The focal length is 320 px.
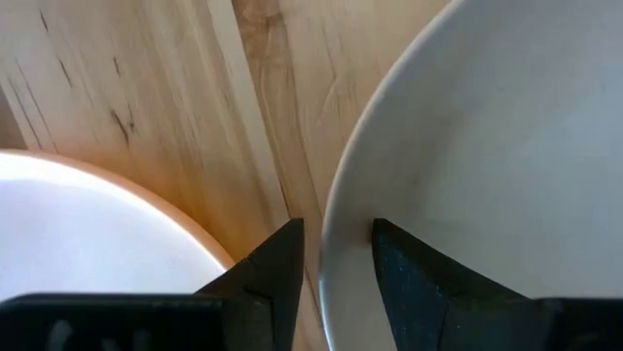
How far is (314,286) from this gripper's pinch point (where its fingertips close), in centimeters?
2.9

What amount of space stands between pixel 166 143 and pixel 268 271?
72mm

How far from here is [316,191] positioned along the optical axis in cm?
11.7

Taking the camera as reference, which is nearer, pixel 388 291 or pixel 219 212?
pixel 388 291

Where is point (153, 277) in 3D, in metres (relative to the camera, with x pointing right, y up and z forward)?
(-0.062, -0.038, 0.121)

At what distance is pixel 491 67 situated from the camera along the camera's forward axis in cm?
9.6

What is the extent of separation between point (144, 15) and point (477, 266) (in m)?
0.146

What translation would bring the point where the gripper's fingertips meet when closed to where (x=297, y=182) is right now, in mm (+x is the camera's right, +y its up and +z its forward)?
(-16, 17, 7)

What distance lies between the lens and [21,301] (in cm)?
3.4

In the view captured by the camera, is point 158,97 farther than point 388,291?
Yes

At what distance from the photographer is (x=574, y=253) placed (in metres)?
0.113

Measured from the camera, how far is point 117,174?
0.117 meters

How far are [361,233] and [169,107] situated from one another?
81mm

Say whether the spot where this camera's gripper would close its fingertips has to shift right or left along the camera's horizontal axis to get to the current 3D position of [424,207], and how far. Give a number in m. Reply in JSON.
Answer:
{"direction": "right", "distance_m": 0.029}

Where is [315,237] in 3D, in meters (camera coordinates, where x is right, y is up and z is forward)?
(0.001, -0.022, 0.120)

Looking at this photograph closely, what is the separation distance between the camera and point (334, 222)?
10.3 centimetres

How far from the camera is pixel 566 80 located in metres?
0.099

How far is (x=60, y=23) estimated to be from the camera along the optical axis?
0.107 m

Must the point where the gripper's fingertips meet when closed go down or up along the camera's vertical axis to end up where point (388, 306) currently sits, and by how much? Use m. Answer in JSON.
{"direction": "down", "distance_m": 0.018}

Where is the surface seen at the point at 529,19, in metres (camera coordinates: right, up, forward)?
(0.063, 0.047, 0.091)

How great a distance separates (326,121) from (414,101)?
0.030 metres

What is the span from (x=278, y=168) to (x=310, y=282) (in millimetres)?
47

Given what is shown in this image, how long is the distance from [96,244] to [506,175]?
152 millimetres

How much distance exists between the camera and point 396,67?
0.093m
